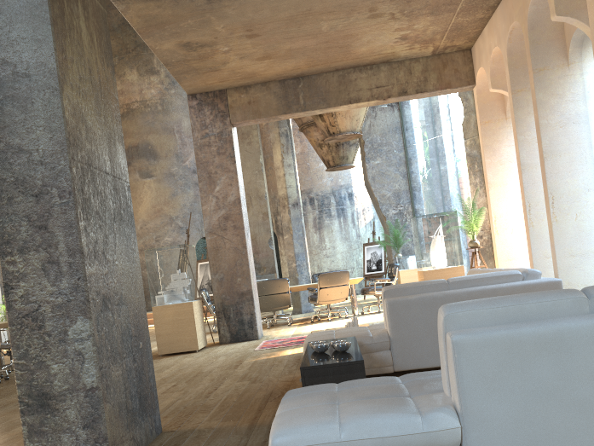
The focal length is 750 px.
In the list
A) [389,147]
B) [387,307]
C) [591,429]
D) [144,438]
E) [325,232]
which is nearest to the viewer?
[591,429]

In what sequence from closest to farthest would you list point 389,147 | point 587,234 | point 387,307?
point 387,307 → point 587,234 → point 389,147

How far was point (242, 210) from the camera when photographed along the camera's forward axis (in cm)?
1146

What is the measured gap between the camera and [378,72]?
37.7ft

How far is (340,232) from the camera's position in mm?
24864

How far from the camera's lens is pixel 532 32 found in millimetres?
8542

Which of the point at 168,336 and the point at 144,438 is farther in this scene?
the point at 168,336

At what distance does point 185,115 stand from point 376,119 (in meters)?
9.81

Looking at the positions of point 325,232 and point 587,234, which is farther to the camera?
point 325,232

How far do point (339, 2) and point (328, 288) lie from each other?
598cm

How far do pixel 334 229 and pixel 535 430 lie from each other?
72.9 feet

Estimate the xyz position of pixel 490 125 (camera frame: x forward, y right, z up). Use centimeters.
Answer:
(1140, 283, 141)

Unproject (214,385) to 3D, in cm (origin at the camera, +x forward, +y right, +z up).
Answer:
(674, -76, -148)

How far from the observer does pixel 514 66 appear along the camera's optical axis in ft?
31.2

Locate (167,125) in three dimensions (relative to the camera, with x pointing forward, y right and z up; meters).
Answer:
(25.48, -4.39, 3.27)

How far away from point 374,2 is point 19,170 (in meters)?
6.00

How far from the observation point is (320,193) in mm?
24877

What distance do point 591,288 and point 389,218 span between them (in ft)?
49.2

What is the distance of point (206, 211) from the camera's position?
11.5m

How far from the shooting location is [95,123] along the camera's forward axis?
4295mm

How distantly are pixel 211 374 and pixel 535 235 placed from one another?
4.40 metres

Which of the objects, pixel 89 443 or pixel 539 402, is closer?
pixel 539 402

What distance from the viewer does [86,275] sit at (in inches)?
146
